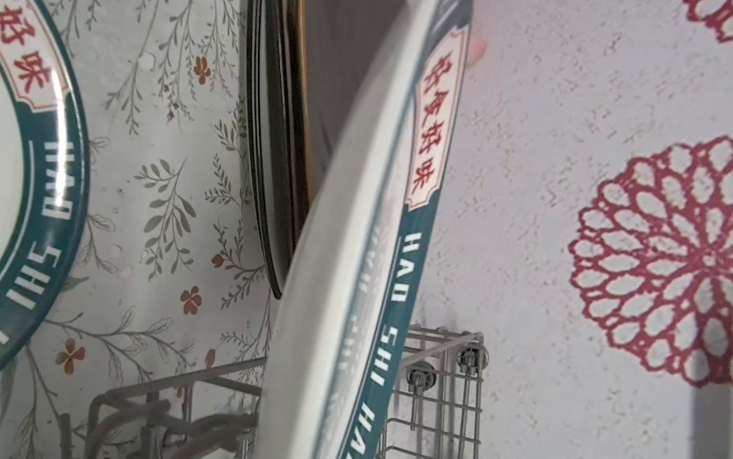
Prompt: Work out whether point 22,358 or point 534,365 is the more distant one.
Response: point 534,365

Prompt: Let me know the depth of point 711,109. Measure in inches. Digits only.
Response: 20.6

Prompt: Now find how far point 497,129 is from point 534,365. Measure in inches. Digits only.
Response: 9.7

